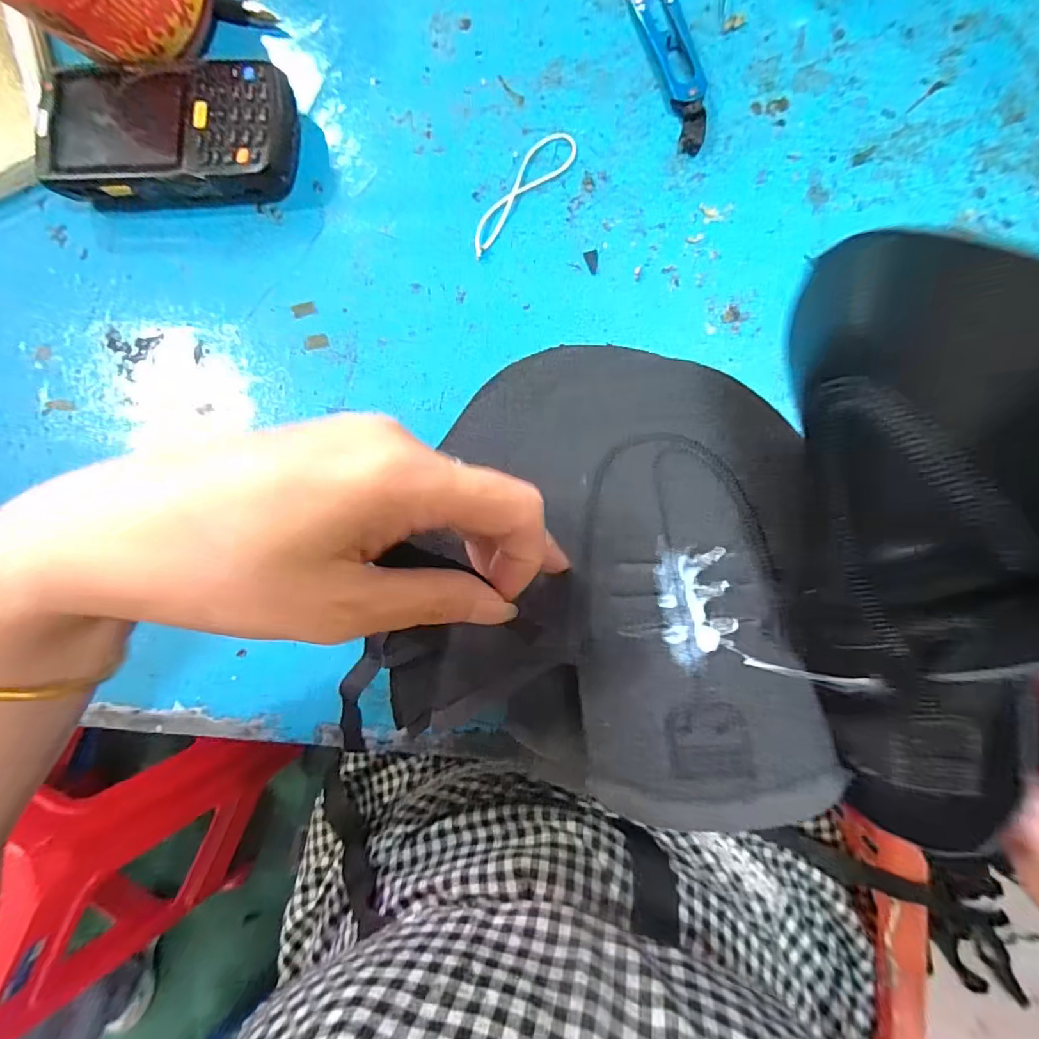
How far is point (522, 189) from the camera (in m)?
0.273
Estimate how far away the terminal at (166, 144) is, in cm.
29.2
